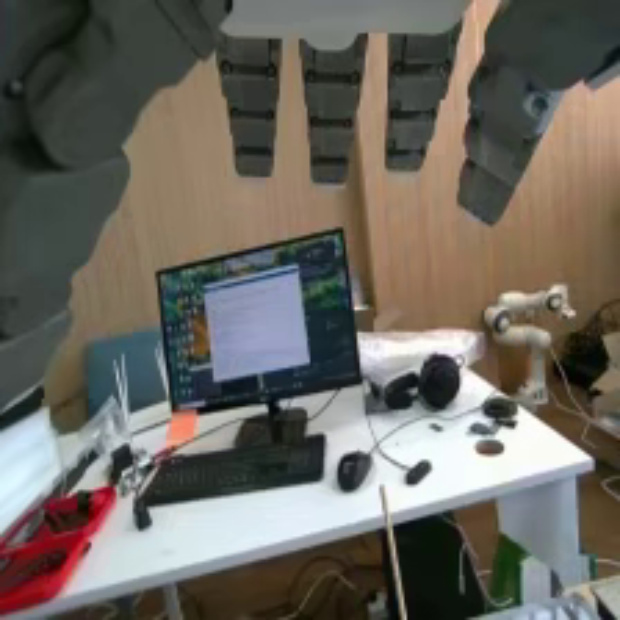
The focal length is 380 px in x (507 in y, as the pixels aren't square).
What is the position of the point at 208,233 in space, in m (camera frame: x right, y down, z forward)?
(-0.774, -0.417, 2.798)

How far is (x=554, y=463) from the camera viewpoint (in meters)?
0.736

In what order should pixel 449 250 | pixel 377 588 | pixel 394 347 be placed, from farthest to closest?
pixel 449 250 > pixel 377 588 > pixel 394 347

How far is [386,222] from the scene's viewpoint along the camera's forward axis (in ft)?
8.600

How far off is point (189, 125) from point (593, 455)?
9.992ft

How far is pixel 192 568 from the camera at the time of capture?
690 millimetres

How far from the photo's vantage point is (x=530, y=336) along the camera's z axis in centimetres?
251.9

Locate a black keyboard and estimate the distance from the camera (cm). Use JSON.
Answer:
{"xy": [236, 471], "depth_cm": 90.9}

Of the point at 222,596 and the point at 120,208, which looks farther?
the point at 120,208

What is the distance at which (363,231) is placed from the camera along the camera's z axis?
2782mm

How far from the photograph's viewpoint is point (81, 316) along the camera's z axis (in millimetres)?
2787

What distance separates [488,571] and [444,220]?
5.613ft

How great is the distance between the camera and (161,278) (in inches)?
42.95

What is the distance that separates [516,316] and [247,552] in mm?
2639

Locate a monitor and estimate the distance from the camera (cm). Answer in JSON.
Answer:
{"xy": [258, 325], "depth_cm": 106.0}

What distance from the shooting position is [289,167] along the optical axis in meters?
2.789

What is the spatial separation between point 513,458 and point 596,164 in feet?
9.102

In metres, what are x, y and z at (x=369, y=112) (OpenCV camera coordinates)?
(0.376, -1.004, 2.561)

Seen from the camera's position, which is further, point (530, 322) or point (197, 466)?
point (530, 322)

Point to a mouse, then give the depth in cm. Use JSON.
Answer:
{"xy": [355, 471], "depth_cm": 79.1}
